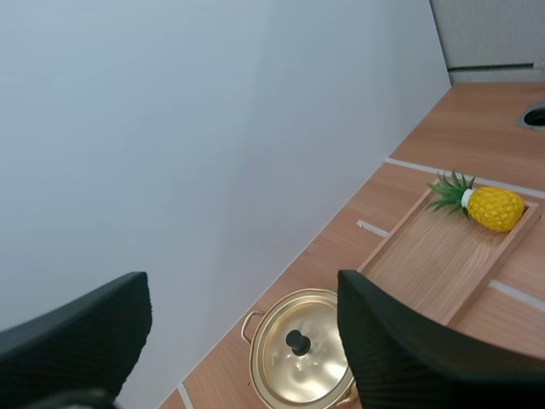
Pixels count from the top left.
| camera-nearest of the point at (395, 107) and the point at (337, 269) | The point at (337, 269). |
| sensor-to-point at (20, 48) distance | 0.35m. |
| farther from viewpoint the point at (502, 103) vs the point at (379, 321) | The point at (502, 103). |
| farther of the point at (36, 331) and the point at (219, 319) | The point at (219, 319). |
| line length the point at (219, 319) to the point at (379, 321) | 0.58m. |
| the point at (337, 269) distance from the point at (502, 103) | 0.47m. |
